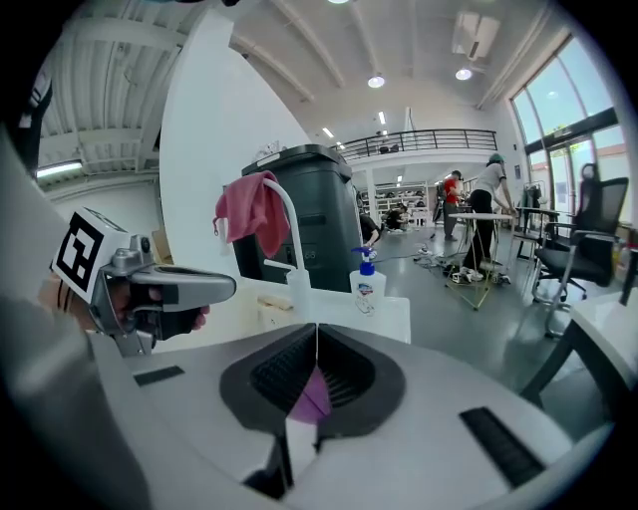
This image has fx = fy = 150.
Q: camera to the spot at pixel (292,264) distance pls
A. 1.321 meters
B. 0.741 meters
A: B.
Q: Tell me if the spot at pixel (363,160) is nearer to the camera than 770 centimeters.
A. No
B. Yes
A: B.
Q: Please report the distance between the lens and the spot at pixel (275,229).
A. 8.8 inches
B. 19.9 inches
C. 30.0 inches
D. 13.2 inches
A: D.
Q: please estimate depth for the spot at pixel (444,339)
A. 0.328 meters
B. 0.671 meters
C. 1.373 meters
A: B.
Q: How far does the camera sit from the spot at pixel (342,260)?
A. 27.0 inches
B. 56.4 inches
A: A.
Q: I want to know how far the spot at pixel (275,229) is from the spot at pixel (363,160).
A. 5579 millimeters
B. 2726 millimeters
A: A.
